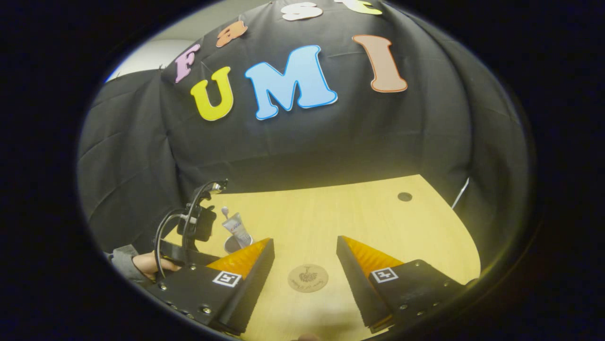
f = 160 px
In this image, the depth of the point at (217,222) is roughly fifty-three centimetres.
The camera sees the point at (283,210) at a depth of fifty-five centimetres.
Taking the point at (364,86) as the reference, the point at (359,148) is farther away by twelve centimetres.
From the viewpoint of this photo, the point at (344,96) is forty-seven centimetres away.
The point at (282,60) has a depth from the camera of forty-five centimetres.
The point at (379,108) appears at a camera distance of forty-five centimetres.
